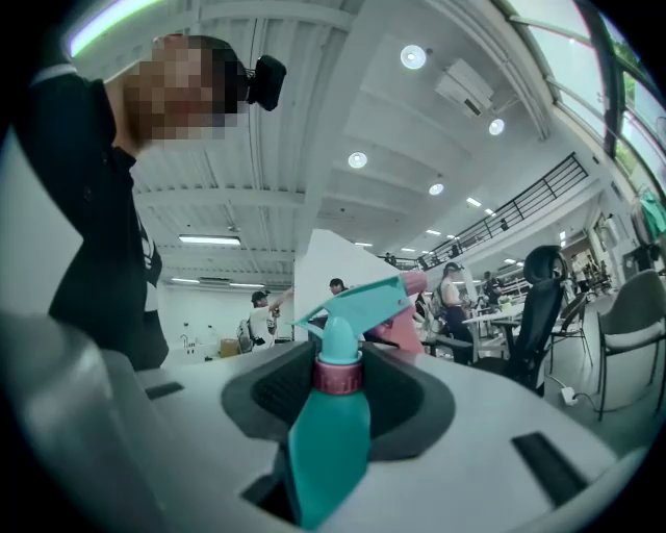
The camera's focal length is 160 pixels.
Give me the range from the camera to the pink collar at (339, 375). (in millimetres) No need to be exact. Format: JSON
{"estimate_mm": 76}
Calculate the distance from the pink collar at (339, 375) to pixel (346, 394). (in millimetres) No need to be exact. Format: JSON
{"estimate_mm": 13}
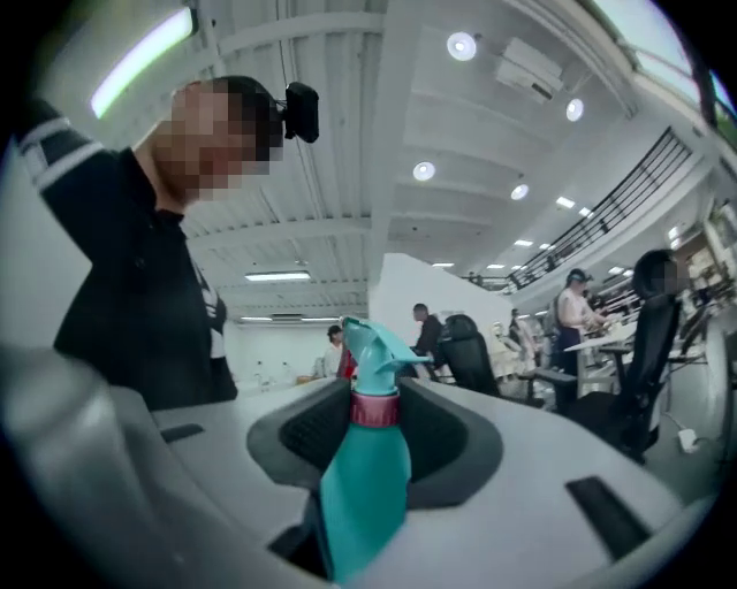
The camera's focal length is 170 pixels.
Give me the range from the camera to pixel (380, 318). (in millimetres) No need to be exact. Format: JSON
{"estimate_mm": 3088}
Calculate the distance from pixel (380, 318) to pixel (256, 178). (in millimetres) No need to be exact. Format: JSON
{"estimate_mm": 2696}
